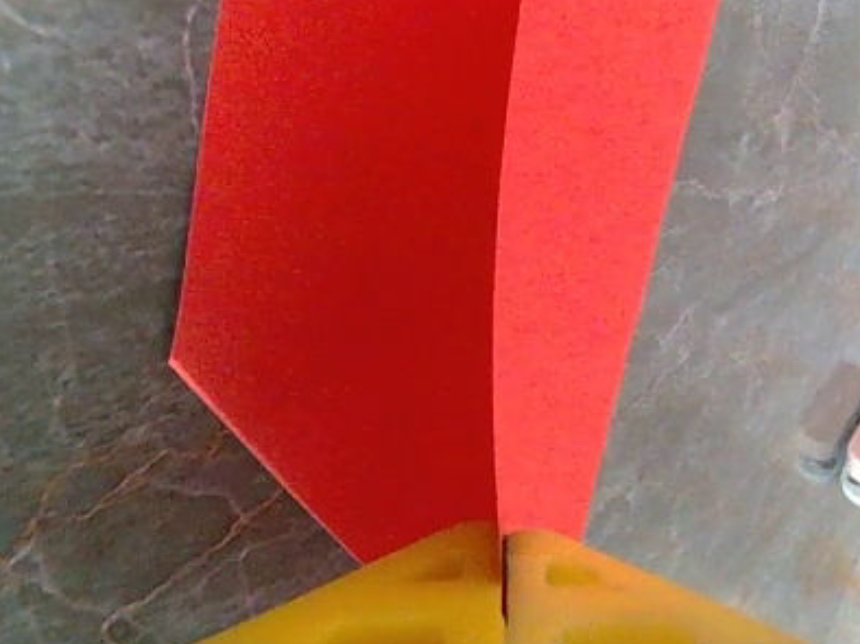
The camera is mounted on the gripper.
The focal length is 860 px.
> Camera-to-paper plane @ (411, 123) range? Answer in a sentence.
The depth is 97 mm.
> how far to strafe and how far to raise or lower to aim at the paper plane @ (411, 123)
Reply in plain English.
13 mm left and 43 mm up to line up with the paper plane @ (411, 123).
